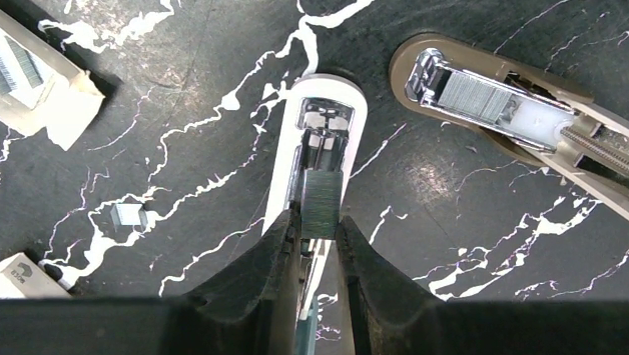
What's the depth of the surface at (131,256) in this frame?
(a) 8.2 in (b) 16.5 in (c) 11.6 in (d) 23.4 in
(a) 8.2 in

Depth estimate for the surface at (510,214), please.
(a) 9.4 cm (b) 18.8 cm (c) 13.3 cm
(b) 18.8 cm

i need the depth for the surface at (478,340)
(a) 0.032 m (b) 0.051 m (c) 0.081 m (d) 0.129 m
(a) 0.032 m

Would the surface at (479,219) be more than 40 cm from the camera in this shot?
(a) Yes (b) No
(b) No

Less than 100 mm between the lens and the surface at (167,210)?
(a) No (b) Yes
(a) No

